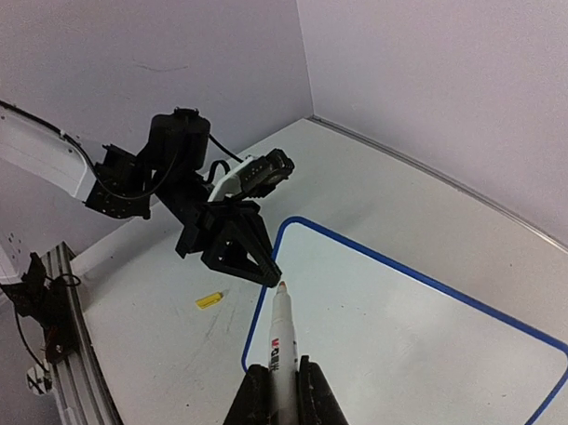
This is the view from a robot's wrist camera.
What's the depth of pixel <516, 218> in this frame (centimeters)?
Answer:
49.6
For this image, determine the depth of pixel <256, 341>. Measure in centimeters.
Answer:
35.4
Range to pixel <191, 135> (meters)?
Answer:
0.332
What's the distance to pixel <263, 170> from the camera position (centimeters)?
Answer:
30.8
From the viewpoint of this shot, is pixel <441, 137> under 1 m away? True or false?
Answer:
True
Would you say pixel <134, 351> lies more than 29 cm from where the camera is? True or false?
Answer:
True
